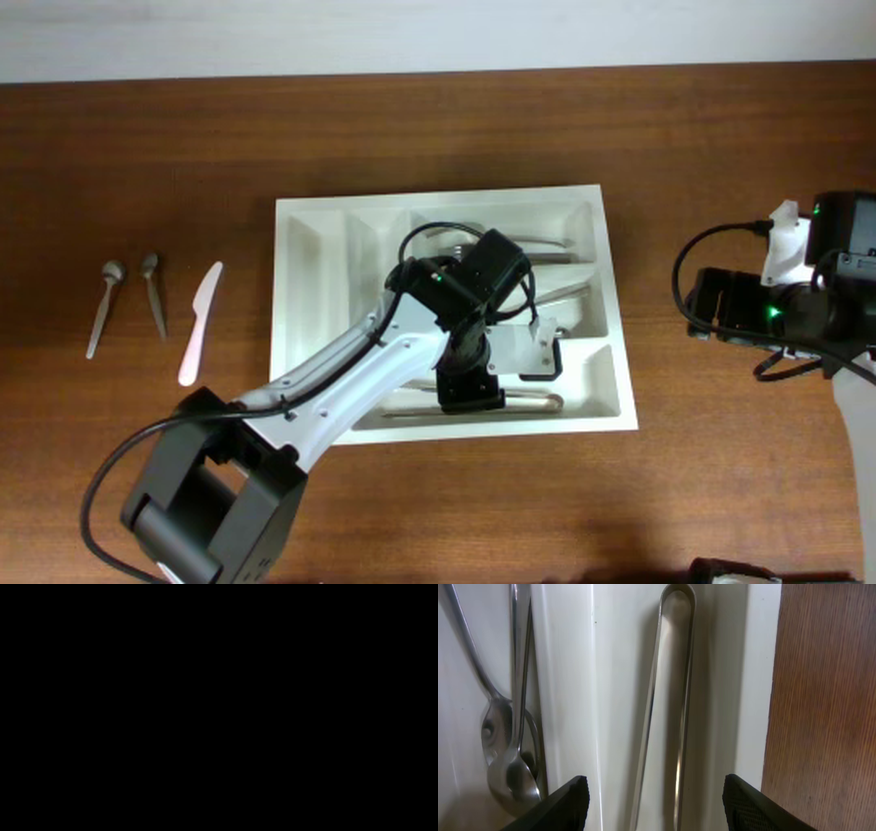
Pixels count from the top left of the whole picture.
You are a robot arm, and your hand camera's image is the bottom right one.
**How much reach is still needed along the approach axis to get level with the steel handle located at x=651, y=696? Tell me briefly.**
7.5 cm.

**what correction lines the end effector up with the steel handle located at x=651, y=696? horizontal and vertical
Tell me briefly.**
You'd go 0.3 cm to the left and 1.0 cm up.

